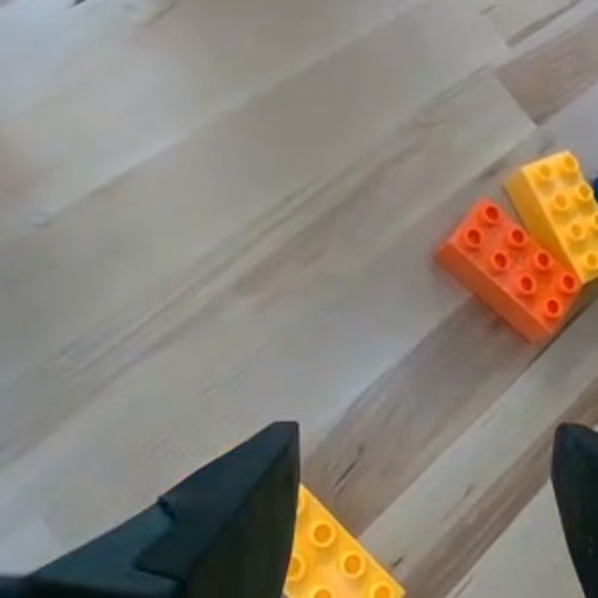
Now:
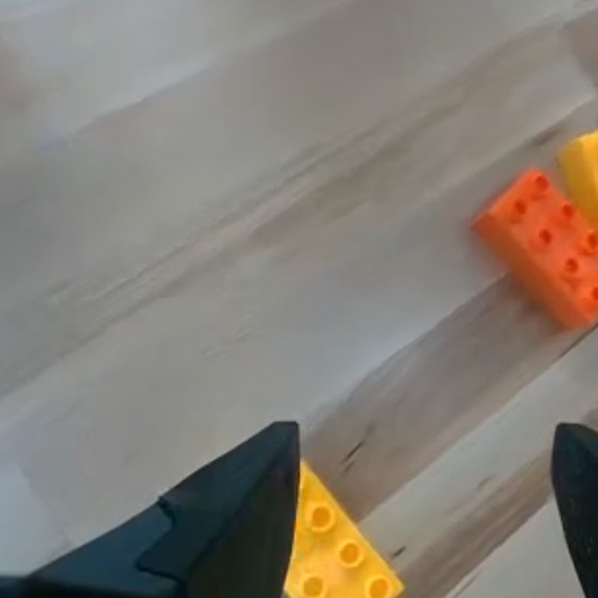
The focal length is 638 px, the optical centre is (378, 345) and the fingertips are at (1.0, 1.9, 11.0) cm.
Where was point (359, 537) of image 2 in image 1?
[360, 549]
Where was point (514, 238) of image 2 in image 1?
[473, 263]
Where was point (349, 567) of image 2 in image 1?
[353, 577]
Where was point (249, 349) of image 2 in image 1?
[243, 387]
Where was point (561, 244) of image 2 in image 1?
[516, 264]
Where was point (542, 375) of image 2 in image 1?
[514, 384]
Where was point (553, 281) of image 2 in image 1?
[513, 299]
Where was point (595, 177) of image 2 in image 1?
[539, 202]
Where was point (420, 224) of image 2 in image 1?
[387, 259]
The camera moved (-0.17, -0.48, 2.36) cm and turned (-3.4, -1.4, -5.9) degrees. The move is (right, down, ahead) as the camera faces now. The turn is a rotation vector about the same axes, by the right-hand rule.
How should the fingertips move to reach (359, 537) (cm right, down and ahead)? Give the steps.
Same point in image 1: (360, 549)
Lens distortion: small
Corrected for the turn = (360, 549) rotated by (3.4, 1.4, 5.9) degrees = (357, 506)
Shift in y = 506 - 537 = -31 px
Pixels from centre = 506 - 345 = 161 px
Depth = (focal length * move down - pixels from centre * move ahead) / shift = (638 * (-0.48) - 161 * 2.36) / (-31) = (-306.24 - 379.96) / (-31) = -686.2 / (-31) = 22.1 cm
Right of the camera = (x - centre x) * depth / focal length = (359 - 378) * 22.1 / 638 = -0.7 cm
Down from the camera = (y - centre y) * depth / focal length = (537 - 345) * 22.1 / 638 = 6.7 cm
Offset = (right, down, depth) - fingertips = (-0.7, 6.7, 22.1) - (1.0, 1.9, 11.0) = (-1.7, 4.8, 11.1) cm
Between the fingers? no
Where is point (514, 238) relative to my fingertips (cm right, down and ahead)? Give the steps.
Same point in image 1: (473, 263)
Lens distortion: small, but there's too little parallax to triangulate reliably
Depth ≈ 25.8 cm
Right of the camera = (x - centre x) * depth / focal length = (514 - 378) * 25.8 / 638 = 5.5 cm
Down from the camera = (y - centre y) * depth / focal length = (238 - 345) * 25.8 / 638 = -4.3 cm
Offset = (right, down, depth) - fingertips = (5.5, -4.3, 25.8) - (1.0, 1.9, 11.0) = (4.5, -6.2, 14.8) cm
Between the fingers? no
